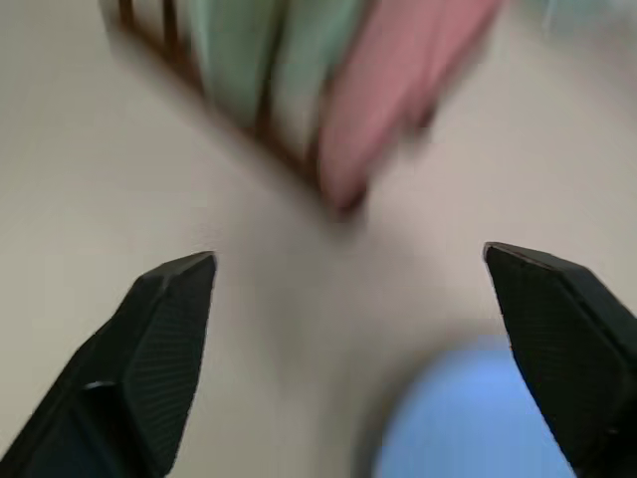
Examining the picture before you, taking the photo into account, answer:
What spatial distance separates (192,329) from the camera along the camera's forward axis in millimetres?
82

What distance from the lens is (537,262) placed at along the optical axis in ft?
0.258

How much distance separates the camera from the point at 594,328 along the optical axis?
63mm

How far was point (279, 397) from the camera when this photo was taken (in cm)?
19.5

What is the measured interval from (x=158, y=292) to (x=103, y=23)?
0.263 m

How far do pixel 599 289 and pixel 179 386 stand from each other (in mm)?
78

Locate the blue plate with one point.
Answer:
[468,419]

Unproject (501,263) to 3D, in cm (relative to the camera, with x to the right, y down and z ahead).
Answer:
(4.5, 0.6, 9.3)

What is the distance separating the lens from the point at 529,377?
0.082 metres

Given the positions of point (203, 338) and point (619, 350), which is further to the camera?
point (203, 338)

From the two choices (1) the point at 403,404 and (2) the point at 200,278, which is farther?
(1) the point at 403,404

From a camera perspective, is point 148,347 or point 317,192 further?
point 317,192

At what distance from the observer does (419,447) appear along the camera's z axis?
20.0 centimetres

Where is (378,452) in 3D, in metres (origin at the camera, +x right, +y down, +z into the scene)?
(0.034, 0.112, 0.204)

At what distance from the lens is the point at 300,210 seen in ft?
0.818

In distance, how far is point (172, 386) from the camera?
7.1cm
